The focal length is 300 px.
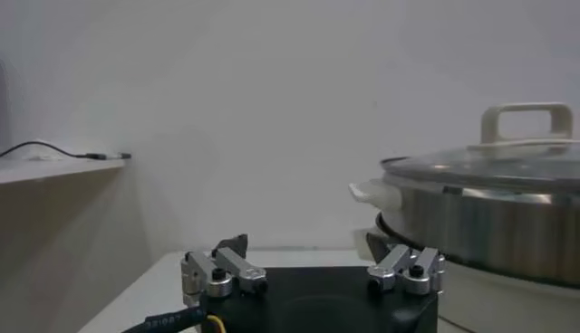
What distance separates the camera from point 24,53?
26.02 inches

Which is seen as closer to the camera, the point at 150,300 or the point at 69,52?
the point at 150,300

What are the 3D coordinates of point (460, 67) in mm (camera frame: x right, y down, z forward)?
(358, -217, 629)

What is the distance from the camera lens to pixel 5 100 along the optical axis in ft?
2.19

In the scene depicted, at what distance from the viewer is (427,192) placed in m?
0.26

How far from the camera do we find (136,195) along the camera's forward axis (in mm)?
674

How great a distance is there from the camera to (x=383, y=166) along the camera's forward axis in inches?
13.01

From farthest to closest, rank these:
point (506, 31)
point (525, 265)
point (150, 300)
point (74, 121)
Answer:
point (74, 121), point (506, 31), point (150, 300), point (525, 265)

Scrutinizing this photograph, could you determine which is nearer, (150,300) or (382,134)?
(150,300)

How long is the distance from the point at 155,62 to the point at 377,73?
48.6 centimetres

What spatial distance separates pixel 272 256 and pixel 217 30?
0.50 m

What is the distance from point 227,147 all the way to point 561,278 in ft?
1.90

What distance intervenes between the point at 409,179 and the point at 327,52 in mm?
445

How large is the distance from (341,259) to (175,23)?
0.62 metres

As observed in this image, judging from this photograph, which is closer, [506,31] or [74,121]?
[506,31]

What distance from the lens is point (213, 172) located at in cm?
66.7

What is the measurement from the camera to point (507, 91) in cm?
63.2

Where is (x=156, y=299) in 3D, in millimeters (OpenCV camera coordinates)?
(-215, 204, 464)

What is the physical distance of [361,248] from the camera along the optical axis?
33.1cm

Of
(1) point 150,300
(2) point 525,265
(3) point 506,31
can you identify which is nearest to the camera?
(2) point 525,265

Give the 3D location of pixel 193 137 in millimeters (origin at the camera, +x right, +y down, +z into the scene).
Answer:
(-222, -70, 663)

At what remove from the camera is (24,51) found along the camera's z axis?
0.66m

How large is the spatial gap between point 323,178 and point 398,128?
0.641 feet
